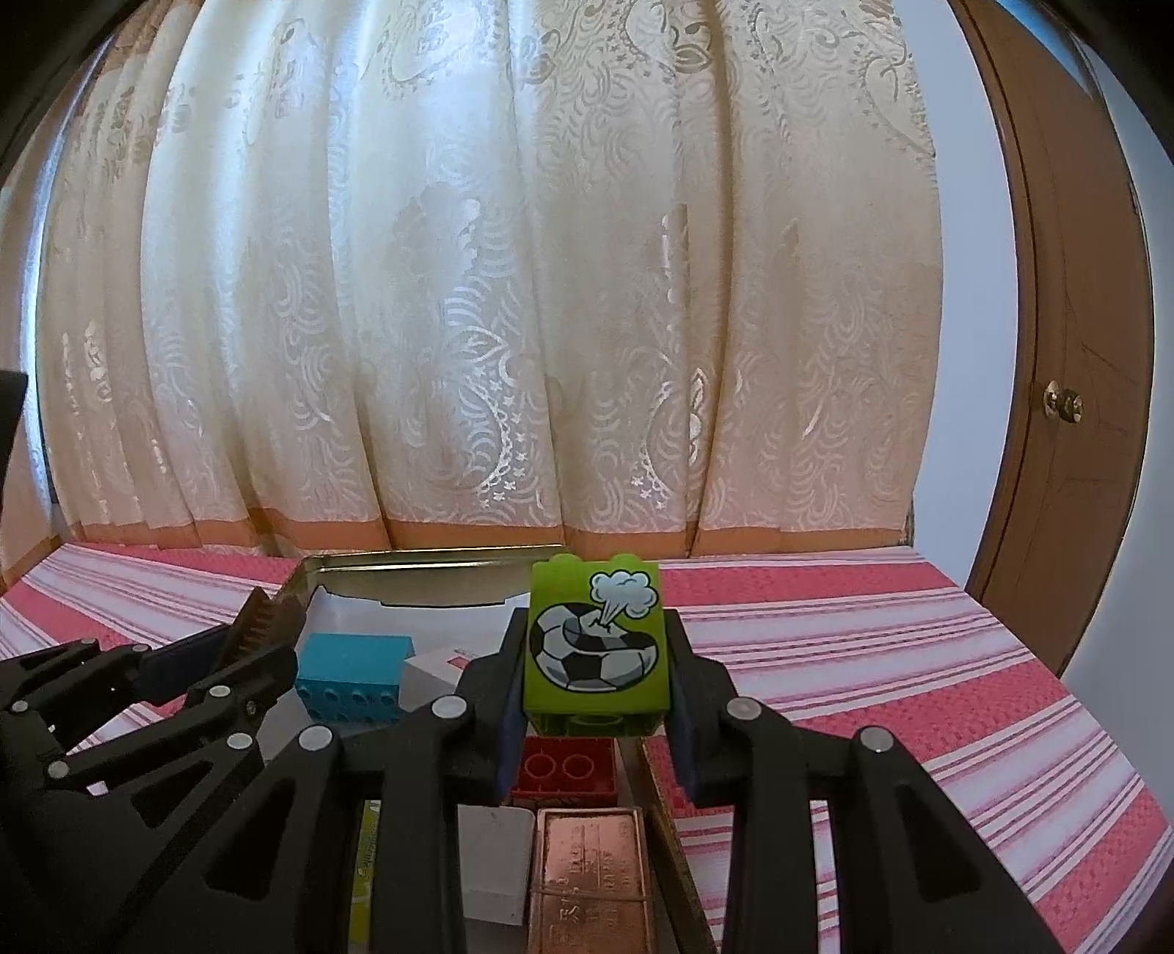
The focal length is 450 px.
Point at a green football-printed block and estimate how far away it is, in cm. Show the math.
Position in the image: (594, 638)
Edge pixels: (526, 644), (667, 646)
Size in the image = √((667 - 526)² + (646 - 644)²) = 141 px
Actual size ≈ 3.1 cm
Distance from the camera = focal length × actual size / size in the image = 450 × 3.1 / 141 = 9.9 cm
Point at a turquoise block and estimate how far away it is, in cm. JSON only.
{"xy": [352, 672], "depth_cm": 19.5}
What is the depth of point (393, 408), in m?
0.335
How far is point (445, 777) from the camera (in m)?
0.062
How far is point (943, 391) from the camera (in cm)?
40.7
